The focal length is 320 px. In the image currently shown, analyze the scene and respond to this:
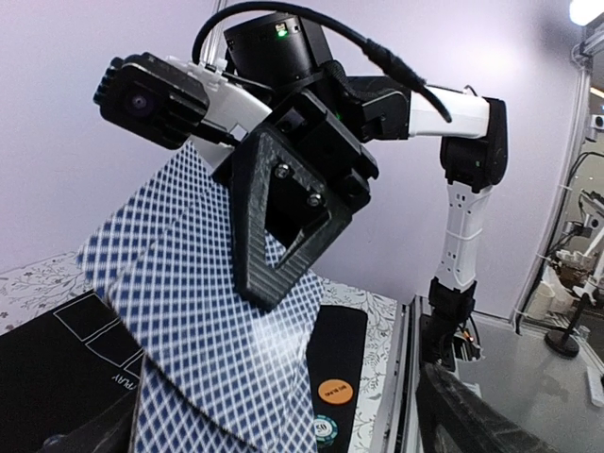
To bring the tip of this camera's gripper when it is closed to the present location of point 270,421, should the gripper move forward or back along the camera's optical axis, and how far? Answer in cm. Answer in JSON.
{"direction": "back", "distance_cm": 2.0}

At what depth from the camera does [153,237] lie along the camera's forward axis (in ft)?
0.241

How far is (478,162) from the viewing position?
407mm

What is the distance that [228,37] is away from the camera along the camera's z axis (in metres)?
0.199

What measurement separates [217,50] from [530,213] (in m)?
0.976

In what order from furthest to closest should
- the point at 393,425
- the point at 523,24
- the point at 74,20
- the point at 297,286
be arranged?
the point at 523,24 → the point at 74,20 → the point at 393,425 → the point at 297,286

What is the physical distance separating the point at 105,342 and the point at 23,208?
342mm

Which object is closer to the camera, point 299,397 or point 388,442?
point 299,397

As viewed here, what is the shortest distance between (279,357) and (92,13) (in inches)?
29.39

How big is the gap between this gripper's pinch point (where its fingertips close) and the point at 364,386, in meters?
0.404

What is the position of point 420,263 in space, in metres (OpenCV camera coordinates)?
(0.310, 0.105, 0.779)

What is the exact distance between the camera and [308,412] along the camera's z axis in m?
0.090

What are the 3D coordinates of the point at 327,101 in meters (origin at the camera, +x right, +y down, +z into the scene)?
(0.022, -0.093, 0.234)

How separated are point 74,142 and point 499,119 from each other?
0.777 metres

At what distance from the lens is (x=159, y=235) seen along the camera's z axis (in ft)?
0.248

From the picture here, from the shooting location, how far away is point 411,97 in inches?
10.42

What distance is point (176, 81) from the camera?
13.2 centimetres

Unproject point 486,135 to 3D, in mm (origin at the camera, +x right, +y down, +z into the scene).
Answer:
(257, -119, 380)

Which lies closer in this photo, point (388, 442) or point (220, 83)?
point (220, 83)

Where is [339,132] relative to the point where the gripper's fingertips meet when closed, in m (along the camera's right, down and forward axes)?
(0.020, -0.096, 0.061)

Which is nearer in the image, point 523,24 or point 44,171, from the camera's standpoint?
point 44,171

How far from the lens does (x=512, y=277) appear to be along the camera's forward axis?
0.697 metres

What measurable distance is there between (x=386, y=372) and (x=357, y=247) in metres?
0.384

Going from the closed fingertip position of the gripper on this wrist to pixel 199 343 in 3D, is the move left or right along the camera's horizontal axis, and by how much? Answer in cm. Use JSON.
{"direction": "left", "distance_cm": 2.4}

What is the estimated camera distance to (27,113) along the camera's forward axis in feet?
1.417

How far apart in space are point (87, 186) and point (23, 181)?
16.9 cm

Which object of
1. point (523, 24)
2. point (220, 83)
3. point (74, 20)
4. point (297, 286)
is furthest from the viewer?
point (523, 24)
